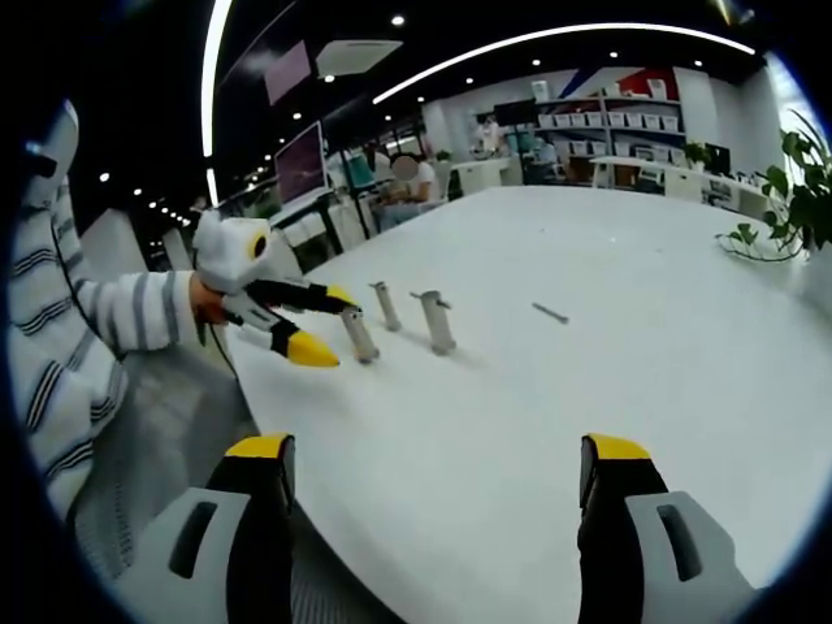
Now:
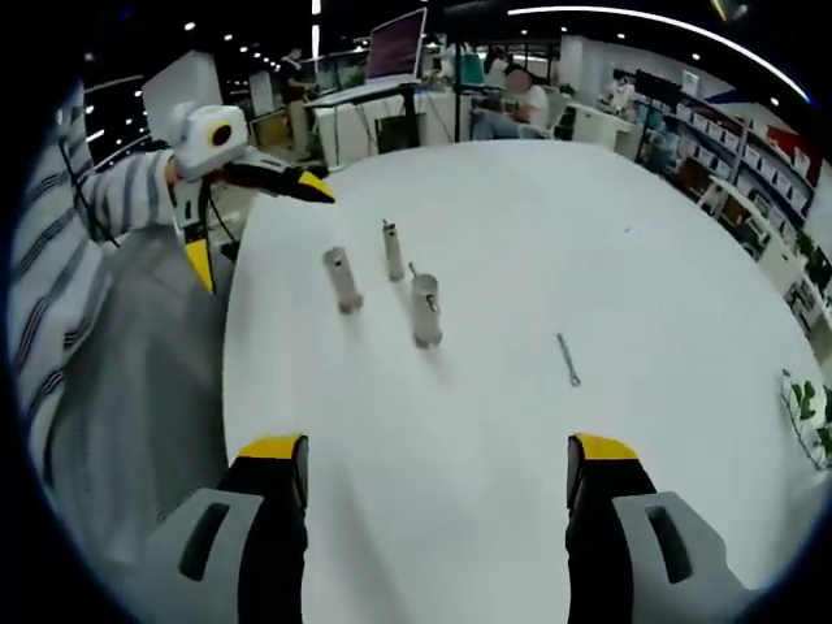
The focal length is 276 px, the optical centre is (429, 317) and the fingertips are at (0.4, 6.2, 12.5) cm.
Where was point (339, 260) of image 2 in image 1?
[354, 314]
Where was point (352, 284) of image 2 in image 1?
[368, 337]
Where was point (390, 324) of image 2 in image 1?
[408, 353]
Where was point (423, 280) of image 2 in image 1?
[427, 295]
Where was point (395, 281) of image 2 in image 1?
[395, 331]
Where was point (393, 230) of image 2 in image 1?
[383, 285]
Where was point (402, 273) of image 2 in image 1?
[398, 323]
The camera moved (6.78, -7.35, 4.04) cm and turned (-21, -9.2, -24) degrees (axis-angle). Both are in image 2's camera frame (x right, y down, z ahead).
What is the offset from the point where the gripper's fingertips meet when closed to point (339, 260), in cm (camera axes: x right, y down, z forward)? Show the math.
Same point in image 1: (354, 314)
Lens distortion: small
Corrected for the turn = (354, 314) rotated by (21, 9.2, 24) degrees = (425, 188)
Disparity in x = 425 - 339 = 86 px
Pixels from centre = 425 - 429 = -4 px
Depth = (focal length × move right - pixels from centre × move ahead) / disparity = (276 × 6.78 - (-4) × 4.04) / 86 = (1871.28 - (-16.16)) / 86 = 1887.44 / 86 = 21.9 cm
Right of the camera ≈ -7.5 cm
Down from the camera ≈ -4.8 cm
Offset = (right, down, depth) - fingertips = (-7.5, -4.8, 21.9) - (0.4, 6.2, 12.5) = (-7.9, -11.0, 9.4) cm
If I closed now, would that point be between the fingertips? no
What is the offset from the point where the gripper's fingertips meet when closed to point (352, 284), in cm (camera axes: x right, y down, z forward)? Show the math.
Same point in image 1: (368, 337)
Lens distortion: small
Corrected for the turn = (368, 337) rotated by (21, 9.2, 24) degrees = (429, 218)
Disparity in x = 429 - 352 = 77 px
Pixels from centre = 429 - 429 = 0 px
Depth = (focal length × move right - pixels from centre × move ahead) / disparity = (276 × 6.78 - 0 × 4.04) / 77 = (1871.28 - 0) / 77 = 1871.28 / 77 = 24.3 cm
Right of the camera ≈ -7.0 cm
Down from the camera ≈ -3.1 cm
Offset = (right, down, depth) - fingertips = (-7.0, -3.1, 24.3) - (0.4, 6.2, 12.5) = (-7.4, -9.3, 11.8) cm
If I closed now, would that point be between the fingertips? no
